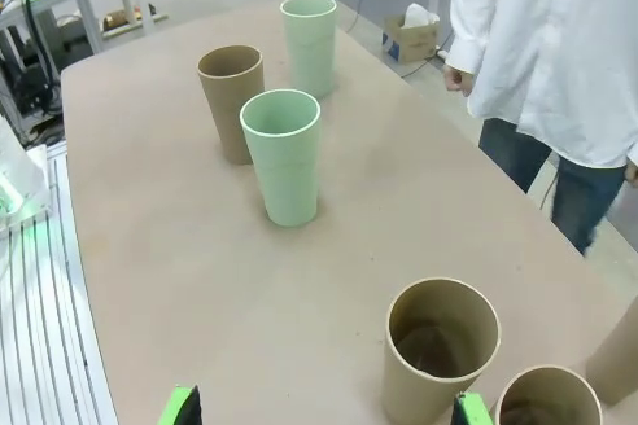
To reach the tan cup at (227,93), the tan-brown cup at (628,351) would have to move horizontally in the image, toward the left.
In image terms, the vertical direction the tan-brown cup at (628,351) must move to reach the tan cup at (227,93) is up.
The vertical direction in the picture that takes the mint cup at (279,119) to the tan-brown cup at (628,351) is down.
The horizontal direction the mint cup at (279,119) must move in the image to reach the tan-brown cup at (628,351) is right.
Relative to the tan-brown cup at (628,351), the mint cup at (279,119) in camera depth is farther.
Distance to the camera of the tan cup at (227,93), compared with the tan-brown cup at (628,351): farther.
